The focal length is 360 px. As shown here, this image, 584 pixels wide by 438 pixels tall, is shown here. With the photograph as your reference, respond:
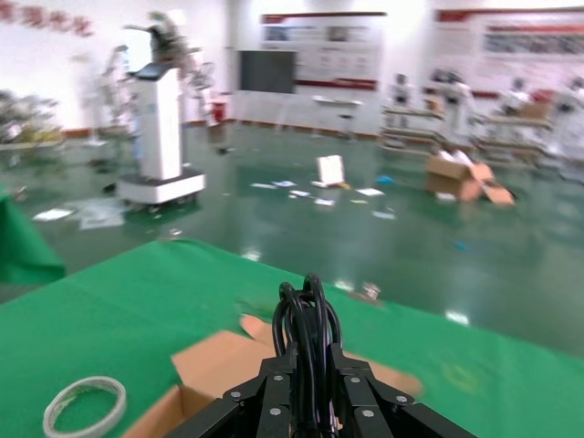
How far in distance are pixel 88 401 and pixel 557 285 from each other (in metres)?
2.962

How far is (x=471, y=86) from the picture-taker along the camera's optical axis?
6354 millimetres

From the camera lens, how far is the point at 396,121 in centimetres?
667.2

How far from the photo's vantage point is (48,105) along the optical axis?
5173 mm

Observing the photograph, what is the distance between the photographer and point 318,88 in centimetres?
707.2

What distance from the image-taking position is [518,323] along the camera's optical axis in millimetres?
2037

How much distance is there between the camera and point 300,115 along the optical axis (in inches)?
289.09

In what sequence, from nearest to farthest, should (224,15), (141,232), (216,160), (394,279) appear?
(394,279)
(141,232)
(216,160)
(224,15)

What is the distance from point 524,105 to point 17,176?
7.295m

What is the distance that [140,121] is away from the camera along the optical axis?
117.43 inches

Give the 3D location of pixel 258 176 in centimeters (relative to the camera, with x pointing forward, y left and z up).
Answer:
(462.5, 45.4, 57.8)

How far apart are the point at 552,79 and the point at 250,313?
7371mm

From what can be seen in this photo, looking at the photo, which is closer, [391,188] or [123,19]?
[391,188]

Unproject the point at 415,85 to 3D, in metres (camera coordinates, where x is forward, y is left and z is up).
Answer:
(6.617, -2.264, 2.532)

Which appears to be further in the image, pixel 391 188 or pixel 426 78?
pixel 426 78

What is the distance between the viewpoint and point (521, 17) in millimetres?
5825

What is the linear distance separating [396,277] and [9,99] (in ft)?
18.251
